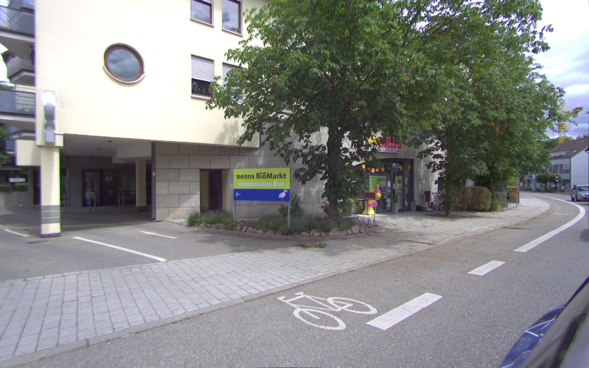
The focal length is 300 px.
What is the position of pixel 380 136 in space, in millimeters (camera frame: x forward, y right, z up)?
(10489, 3101, 1454)

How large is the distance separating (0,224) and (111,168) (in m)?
8.34

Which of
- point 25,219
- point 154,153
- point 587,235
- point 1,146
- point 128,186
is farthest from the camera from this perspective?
point 1,146

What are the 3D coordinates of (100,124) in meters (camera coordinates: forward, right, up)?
(9.48, -5.93, 1.69)

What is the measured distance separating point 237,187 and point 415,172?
458 inches

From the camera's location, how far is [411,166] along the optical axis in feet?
56.8

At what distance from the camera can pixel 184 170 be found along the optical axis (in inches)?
480

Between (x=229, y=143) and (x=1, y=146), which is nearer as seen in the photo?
(x=229, y=143)

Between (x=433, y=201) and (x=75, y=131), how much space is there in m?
18.0

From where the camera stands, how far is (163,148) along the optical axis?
39.4ft

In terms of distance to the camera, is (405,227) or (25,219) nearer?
(405,227)

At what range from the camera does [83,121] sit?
363 inches

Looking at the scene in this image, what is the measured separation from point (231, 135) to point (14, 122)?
774 cm

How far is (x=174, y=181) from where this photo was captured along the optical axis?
1209 centimetres

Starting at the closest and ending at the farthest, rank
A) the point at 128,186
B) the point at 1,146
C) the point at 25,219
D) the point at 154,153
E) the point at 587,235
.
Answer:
the point at 587,235 < the point at 154,153 < the point at 25,219 < the point at 128,186 < the point at 1,146

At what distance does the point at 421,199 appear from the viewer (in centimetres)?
1777

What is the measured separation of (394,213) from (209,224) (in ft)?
31.2

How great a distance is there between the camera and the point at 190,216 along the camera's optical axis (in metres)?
10.8

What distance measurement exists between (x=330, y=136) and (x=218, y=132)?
4.79 meters

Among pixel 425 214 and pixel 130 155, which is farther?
pixel 425 214

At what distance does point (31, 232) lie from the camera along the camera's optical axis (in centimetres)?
999

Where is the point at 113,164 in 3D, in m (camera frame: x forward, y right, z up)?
(19.76, -11.46, 0.98)

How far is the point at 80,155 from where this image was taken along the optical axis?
1865cm
